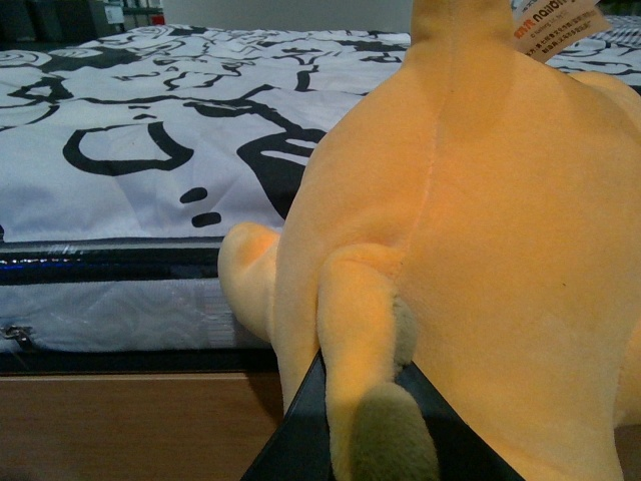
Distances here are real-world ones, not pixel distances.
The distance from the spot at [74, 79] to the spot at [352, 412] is 55.6 centimetres.
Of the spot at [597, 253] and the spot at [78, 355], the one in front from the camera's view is the spot at [597, 253].
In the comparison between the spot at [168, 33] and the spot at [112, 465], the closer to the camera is the spot at [112, 465].
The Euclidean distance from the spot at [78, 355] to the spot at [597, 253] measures 26.6 centimetres.
